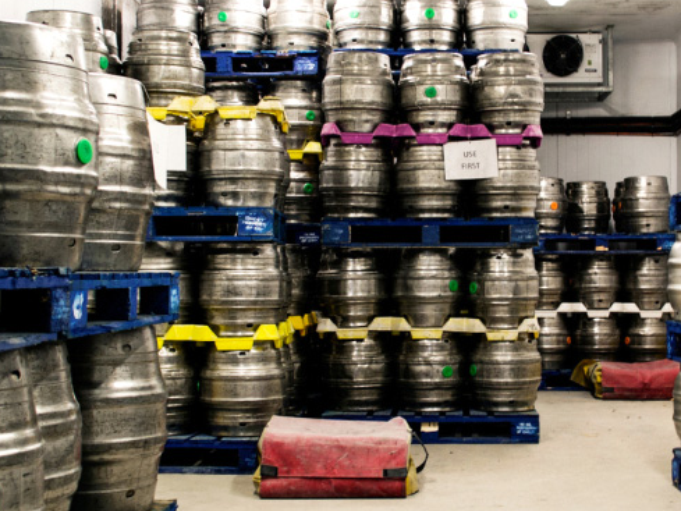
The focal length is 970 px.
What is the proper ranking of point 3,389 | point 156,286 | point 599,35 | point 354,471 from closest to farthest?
point 3,389
point 156,286
point 354,471
point 599,35

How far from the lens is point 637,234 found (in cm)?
1122

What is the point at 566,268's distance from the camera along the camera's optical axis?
11.8 m

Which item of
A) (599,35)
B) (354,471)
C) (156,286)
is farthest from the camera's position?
(599,35)

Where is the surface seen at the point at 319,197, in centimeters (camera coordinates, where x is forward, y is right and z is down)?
(843, -16, -51)

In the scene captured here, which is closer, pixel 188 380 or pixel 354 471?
pixel 354 471

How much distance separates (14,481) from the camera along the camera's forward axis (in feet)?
10.1

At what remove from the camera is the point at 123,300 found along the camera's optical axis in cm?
446

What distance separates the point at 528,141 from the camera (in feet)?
25.3

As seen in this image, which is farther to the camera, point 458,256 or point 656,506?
point 458,256

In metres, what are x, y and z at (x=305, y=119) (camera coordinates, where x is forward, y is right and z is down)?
(8.54, -0.29, -1.20)

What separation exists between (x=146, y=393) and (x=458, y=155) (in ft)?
12.4

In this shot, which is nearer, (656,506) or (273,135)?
(656,506)

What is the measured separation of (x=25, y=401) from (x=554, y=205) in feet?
29.3

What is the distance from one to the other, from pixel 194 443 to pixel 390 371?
1.91 metres

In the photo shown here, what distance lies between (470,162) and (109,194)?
375 cm

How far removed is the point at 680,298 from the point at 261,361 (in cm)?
292

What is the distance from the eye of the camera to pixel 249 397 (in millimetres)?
6825

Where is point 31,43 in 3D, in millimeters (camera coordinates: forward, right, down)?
(3334, -1015, -705)

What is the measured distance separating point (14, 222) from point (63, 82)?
1.64 feet

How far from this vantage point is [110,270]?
4.48 meters

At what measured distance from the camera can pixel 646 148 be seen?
43.9 feet

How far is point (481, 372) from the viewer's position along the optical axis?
25.1 feet
